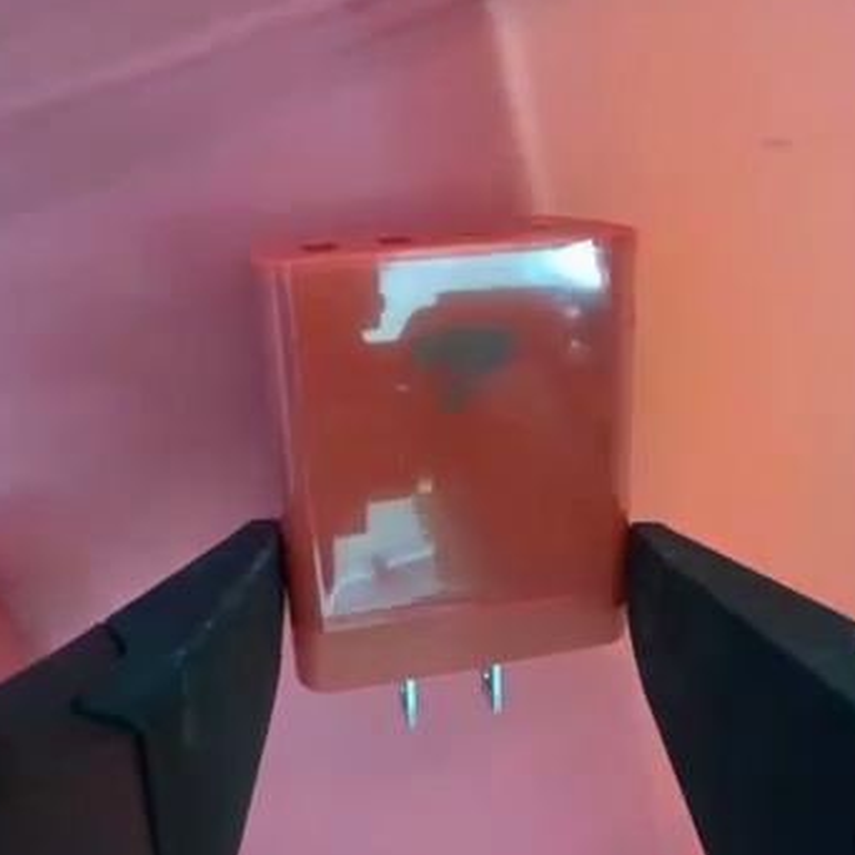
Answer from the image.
### the red charger block located at (x=447, y=337), width
A) 4.1 cm
B) 7.4 cm
A)

### How far into the scene is the red charger block located at (x=447, y=337), counting from the camera?
A) 9.3 cm
B) 17.1 cm
A)

